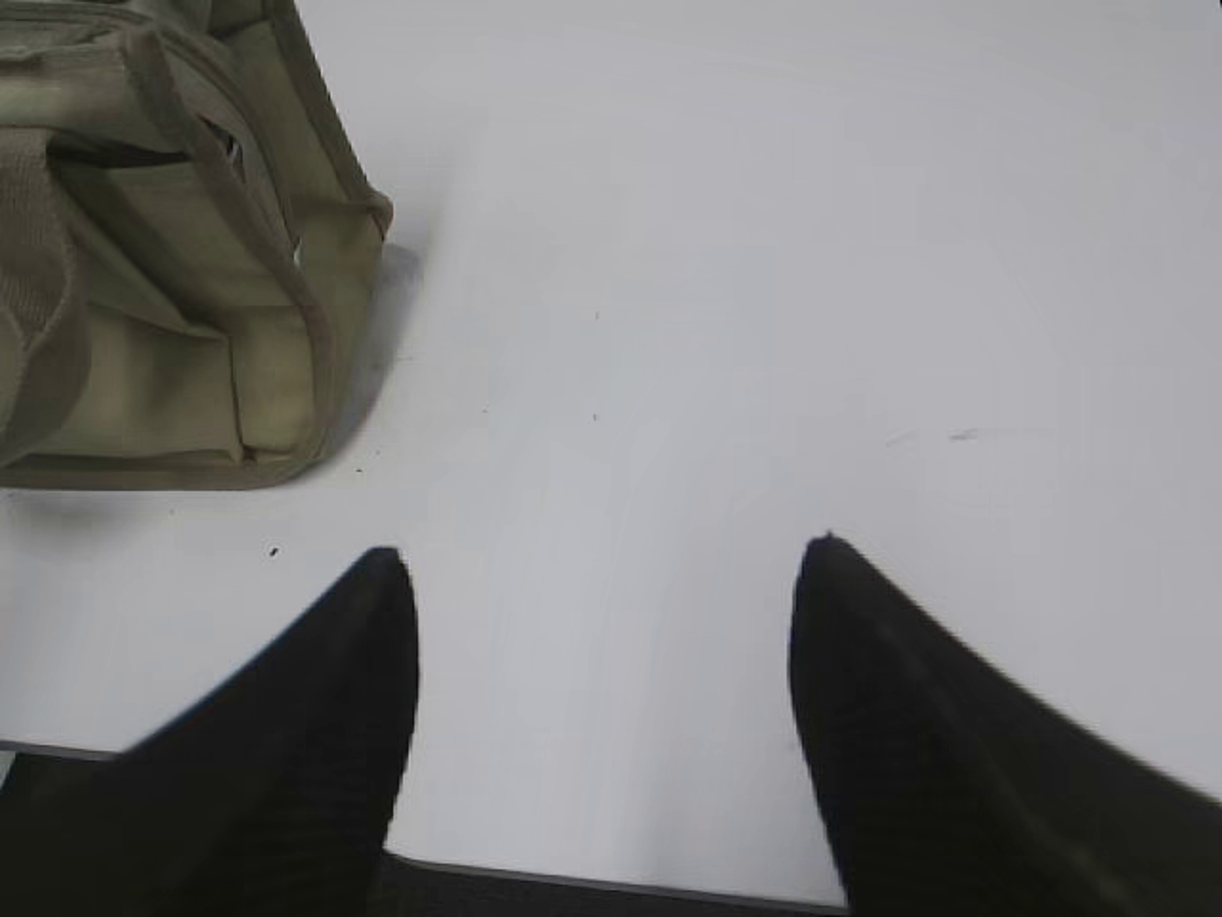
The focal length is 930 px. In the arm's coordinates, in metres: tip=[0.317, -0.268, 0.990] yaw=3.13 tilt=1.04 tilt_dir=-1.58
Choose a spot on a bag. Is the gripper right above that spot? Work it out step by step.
Bag: at (165, 268)
Spot straight below the gripper: (595, 906)
Offset right in the image ≈ -0.162 m
Offset up in the image ≈ 0.207 m
Image right, in the arm's axes = (cos(yaw), sin(yaw)) = (cos(3.13), sin(3.13)) = (-1.000, 0.012)
Image up, in the arm's axes = (-sin(yaw), cos(yaw)) = (-0.012, -1.000)
Move = offset right · image right + offset up · image up = -0.162 · (-1.000, 0.012) + 0.207 · (-0.012, -1.000) = (0.160, -0.209) m
Goal = tip + move = (0.317, -0.268) + (0.160, -0.209) = (0.477, -0.477) m
Length of the move = √(0.160² + (-0.209)²) = 0.263 m
Lined up (within 0.02 m)? 0.263 ≥ 0.02, so no
